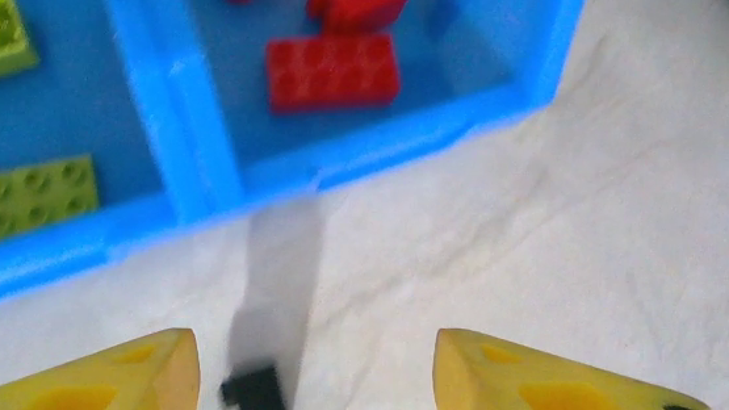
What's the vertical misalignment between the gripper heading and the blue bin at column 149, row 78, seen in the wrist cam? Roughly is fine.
Up: 1 inch

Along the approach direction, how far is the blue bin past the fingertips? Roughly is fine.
Approximately 3 inches

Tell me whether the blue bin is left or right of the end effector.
Left

